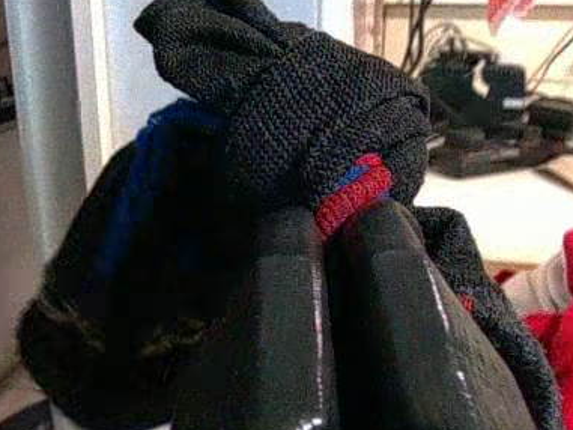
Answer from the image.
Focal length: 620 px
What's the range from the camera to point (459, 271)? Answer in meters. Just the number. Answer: 0.102
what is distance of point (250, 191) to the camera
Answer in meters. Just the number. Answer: 0.097
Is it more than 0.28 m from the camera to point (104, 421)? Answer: No
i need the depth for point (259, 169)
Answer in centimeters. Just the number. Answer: 9.5
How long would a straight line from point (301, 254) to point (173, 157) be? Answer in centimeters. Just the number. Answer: 4.6
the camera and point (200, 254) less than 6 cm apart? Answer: No
